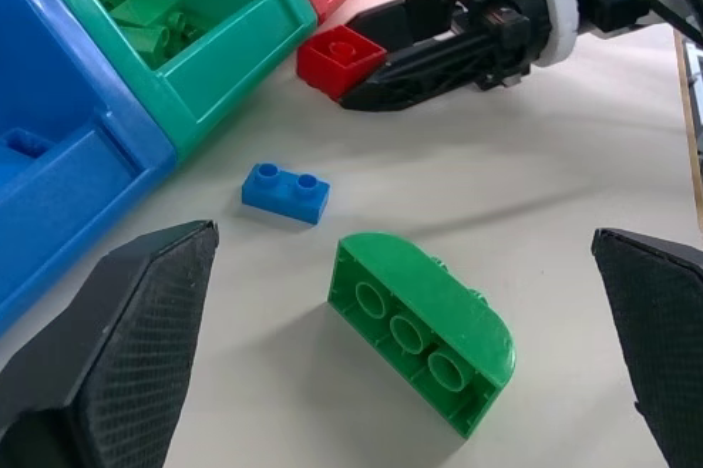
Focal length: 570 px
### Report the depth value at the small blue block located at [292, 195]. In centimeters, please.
Approximately 20.1 cm.

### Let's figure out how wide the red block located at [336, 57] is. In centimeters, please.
Approximately 3.3 cm.

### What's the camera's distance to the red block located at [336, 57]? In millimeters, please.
Approximately 257 mm.

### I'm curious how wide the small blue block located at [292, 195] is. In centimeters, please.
Approximately 1.6 cm.

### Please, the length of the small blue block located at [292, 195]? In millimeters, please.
Approximately 30 mm.

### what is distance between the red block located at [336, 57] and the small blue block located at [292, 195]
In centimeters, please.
Approximately 8.6 cm.

